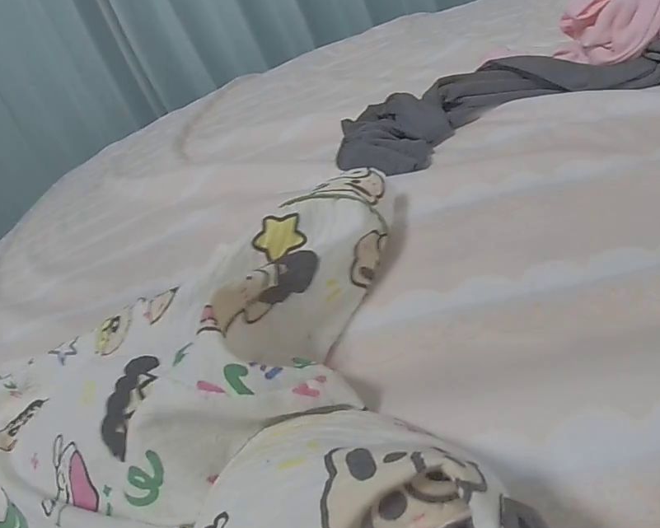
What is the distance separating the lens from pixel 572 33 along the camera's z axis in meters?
0.293

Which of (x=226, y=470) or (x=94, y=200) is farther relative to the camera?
(x=94, y=200)

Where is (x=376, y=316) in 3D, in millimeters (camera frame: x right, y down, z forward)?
(19, 22, 181)

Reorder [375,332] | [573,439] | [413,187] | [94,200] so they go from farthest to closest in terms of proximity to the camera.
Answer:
[94,200]
[413,187]
[375,332]
[573,439]

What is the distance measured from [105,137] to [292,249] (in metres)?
1.669

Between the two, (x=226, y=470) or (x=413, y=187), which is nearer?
(x=226, y=470)

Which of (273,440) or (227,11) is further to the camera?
(227,11)

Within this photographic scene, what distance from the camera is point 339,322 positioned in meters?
0.187

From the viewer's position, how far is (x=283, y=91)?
708mm

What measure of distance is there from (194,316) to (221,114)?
695 millimetres

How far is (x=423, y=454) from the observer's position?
8.9 cm

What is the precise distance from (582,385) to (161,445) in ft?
0.419

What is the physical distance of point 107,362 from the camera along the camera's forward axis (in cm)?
20.0

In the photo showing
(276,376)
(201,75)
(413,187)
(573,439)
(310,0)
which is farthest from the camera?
(201,75)

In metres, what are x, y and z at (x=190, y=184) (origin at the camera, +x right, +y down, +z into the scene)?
(-0.148, -0.082, 0.461)

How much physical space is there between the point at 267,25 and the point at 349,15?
0.257 meters

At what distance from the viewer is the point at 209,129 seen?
0.691 m

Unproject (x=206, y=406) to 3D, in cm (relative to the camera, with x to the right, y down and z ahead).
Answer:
(-3.6, 3.9, 12.0)

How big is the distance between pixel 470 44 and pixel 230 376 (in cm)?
50.5

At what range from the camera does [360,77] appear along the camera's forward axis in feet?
1.811

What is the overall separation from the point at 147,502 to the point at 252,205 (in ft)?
0.787

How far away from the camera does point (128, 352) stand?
20.0 cm

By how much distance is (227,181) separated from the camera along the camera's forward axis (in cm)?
40.6
